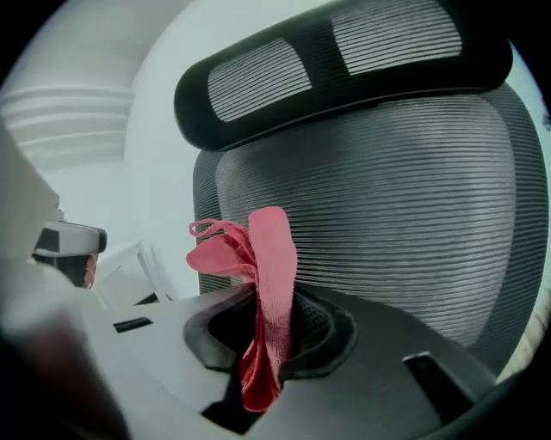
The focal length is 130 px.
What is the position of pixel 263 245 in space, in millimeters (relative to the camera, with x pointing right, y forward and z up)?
(-8, 84, -18)

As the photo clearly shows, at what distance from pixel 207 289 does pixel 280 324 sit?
0.154 m

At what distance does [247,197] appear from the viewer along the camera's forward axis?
165 millimetres

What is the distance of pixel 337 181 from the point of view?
0.104m

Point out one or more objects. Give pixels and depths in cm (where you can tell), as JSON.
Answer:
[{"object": "red cloth", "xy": [269, 250], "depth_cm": 8.2}, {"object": "chair", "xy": [414, 215]}]

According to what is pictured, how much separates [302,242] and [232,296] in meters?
0.078

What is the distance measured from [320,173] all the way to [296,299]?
105 millimetres

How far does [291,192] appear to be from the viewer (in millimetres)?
129

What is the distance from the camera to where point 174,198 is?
0.415 m

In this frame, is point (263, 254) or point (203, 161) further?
point (203, 161)

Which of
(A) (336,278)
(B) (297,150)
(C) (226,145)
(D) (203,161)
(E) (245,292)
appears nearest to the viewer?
(E) (245,292)

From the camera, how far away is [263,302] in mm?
75

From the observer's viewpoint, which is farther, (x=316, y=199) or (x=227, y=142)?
(x=227, y=142)

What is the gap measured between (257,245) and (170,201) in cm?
53.8

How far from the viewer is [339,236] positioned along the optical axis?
103 mm

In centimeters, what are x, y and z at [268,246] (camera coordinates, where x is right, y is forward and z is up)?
(-0.5, 8.4, -1.9)

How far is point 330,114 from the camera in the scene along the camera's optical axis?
103mm

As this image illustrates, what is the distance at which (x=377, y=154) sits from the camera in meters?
0.084
